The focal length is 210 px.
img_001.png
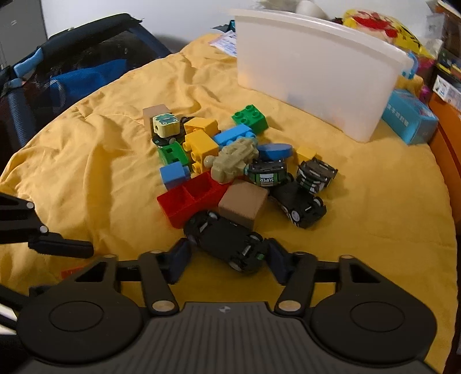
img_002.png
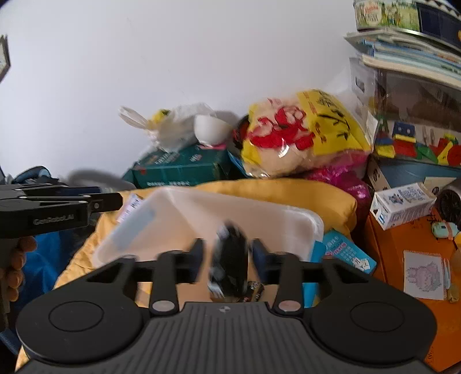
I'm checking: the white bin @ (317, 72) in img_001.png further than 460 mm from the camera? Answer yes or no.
No

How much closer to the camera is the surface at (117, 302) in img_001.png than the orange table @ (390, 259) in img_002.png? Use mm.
181

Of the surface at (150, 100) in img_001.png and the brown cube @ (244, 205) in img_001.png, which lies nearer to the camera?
brown cube @ (244, 205) in img_001.png

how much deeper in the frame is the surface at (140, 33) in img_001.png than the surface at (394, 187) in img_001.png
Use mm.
383

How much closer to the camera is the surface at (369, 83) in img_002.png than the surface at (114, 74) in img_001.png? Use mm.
243

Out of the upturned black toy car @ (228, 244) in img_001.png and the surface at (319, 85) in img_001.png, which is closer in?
upturned black toy car @ (228, 244) in img_001.png

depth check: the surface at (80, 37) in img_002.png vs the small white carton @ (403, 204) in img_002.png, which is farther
surface at (80, 37) in img_002.png

